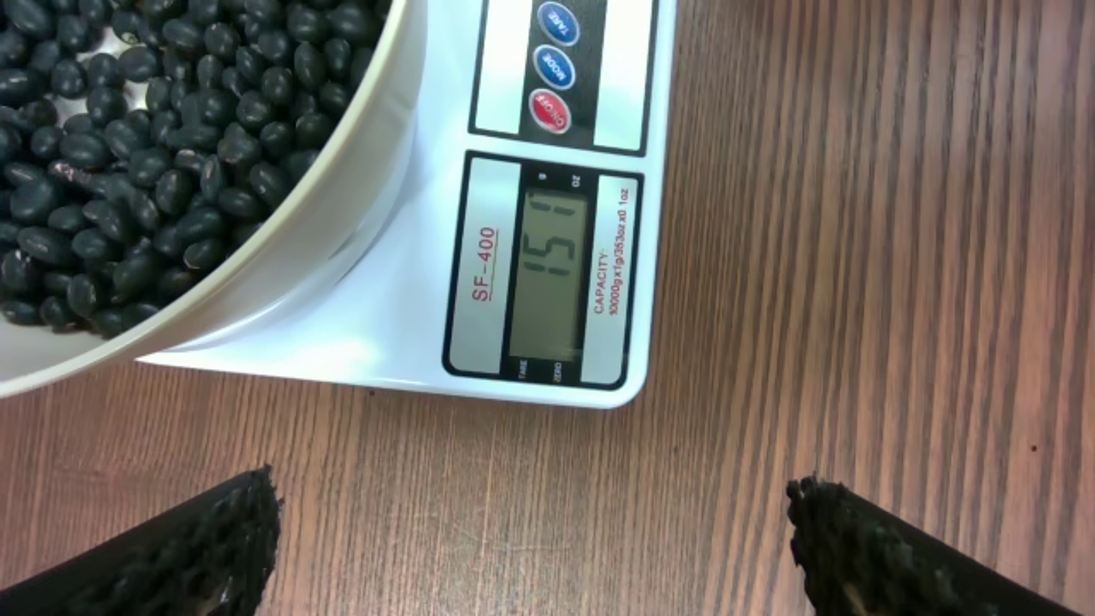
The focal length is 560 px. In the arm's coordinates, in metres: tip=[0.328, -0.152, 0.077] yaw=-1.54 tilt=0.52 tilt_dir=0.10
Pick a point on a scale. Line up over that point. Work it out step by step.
Scale: at (491, 302)
Where the gripper would land: (558, 430)
Gap right in the image ≈ -0.020 m
Gap up in the image ≈ 0.041 m
Image right, in the arm's axes = (cos(yaw), sin(yaw)) = (cos(-1.54), sin(-1.54)) = (0.031, -1.000)
Image up, in the arm's axes = (-sin(yaw), cos(yaw)) = (1.000, 0.031)
Move = gap right × image right + gap up × image up = -0.020 × (0.031, -1.000) + 0.041 × (1.000, 0.031) = (0.040, 0.021) m
Target = tip + move = (0.328, -0.152) + (0.040, 0.021) = (0.368, -0.131) m
Distance to move = √(0.040² + 0.021²) = 0.045 m
Lined up to begin with (within 0.02 m)? 0.045 ≥ 0.02, so no
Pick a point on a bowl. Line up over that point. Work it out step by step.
Bowl: at (320, 230)
Where the gripper would land: (558, 430)
Gap right in the image ≈ -0.042 m
Gap up in the image ≈ 0.048 m
Image right, in the arm's axes = (cos(yaw), sin(yaw)) = (cos(-1.54), sin(-1.54)) = (0.031, -1.000)
Image up, in the arm's axes = (-sin(yaw), cos(yaw)) = (1.000, 0.031)
Move = gap right × image right + gap up × image up = -0.042 × (0.031, -1.000) + 0.048 × (1.000, 0.031) = (0.047, 0.043) m
Target = tip + move = (0.328, -0.152) + (0.047, 0.043) = (0.375, -0.109) m
Distance to move = √(0.047² + 0.043²) = 0.064 m
Lined up to begin with (within 0.02 m)? 0.064 ≥ 0.02, so no
